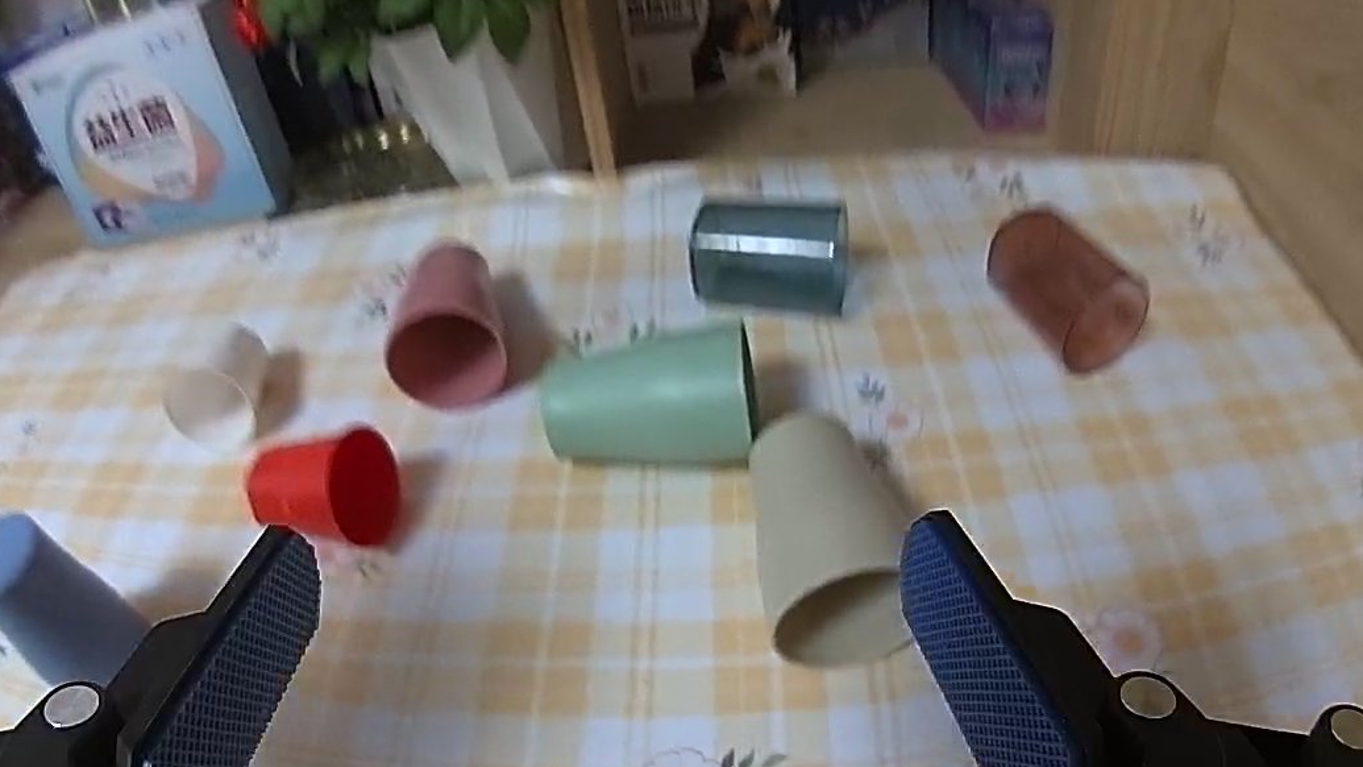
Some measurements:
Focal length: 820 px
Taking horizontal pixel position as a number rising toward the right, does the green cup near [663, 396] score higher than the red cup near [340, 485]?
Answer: yes
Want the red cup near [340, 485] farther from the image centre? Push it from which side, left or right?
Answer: right
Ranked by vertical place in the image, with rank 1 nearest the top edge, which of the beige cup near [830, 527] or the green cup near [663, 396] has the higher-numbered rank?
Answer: the beige cup
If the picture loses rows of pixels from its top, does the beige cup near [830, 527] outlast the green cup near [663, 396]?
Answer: yes
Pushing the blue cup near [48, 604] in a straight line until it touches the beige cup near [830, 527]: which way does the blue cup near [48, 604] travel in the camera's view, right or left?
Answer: right
